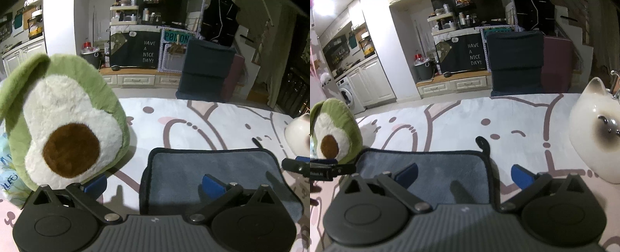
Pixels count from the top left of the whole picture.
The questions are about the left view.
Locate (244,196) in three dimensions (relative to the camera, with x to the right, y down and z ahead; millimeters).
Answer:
(63, 38, 83)

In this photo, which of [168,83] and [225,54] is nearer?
[225,54]

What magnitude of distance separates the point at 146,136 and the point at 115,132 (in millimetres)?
95

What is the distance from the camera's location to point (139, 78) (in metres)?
1.74

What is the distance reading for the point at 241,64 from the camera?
55.14 inches

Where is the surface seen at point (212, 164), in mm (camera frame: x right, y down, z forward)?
(96, 37, 227)

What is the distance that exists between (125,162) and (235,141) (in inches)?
9.12

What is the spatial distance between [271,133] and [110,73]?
1788 mm

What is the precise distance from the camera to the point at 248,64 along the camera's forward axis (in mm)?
1582

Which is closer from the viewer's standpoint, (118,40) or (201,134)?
(201,134)

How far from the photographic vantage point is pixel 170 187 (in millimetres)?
192

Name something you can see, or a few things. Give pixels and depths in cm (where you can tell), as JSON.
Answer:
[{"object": "patterned bed cover", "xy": [223, 124], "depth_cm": 31.5}, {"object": "avocado plush", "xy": [66, 126], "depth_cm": 13.5}, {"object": "grey towel", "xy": [213, 174]}]

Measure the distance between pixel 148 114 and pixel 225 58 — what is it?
90.2cm

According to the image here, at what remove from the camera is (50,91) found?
12.0cm

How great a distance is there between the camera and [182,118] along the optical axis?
308mm

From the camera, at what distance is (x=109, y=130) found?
168mm

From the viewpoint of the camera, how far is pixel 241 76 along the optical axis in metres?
1.76

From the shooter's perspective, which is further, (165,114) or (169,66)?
(169,66)
